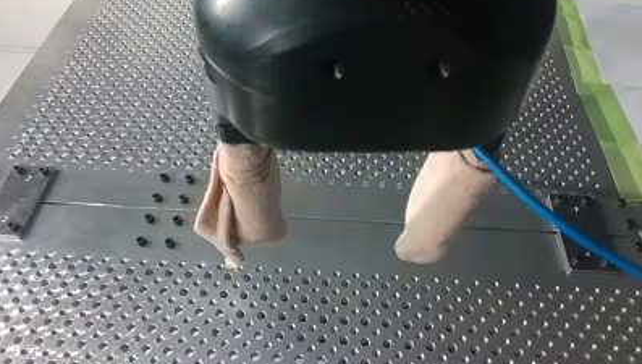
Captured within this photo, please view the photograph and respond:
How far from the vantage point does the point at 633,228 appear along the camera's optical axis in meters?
0.54

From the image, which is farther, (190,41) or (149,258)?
(190,41)

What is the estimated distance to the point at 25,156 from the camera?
0.60 m

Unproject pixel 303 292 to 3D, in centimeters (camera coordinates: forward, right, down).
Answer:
(48.5, -1.8, 11.0)

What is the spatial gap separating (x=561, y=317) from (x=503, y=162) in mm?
203

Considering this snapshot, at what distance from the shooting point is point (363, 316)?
0.47 metres

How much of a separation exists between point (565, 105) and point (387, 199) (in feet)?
0.99

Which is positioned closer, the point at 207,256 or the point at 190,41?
the point at 207,256

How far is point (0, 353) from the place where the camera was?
0.44m

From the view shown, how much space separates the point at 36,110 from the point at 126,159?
0.541 feet

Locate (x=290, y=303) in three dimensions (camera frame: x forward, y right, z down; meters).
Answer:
(0.477, -0.030, 0.119)

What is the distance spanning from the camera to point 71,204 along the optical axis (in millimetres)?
553

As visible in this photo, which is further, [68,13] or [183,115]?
[68,13]

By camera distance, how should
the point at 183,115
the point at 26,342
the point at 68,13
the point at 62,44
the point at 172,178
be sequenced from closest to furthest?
the point at 26,342, the point at 172,178, the point at 183,115, the point at 62,44, the point at 68,13

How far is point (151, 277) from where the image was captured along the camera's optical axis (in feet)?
1.62

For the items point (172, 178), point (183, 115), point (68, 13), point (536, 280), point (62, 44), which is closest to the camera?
point (536, 280)

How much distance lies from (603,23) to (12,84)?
93.3 cm

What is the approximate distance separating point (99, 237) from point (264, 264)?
0.18 m

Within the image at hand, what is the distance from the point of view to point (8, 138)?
2.037 feet

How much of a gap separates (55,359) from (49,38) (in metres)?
0.52

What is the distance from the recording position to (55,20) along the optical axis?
0.82 m

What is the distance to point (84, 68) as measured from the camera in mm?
713

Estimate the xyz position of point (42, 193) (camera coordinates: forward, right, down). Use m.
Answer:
(0.560, -0.316, 0.013)
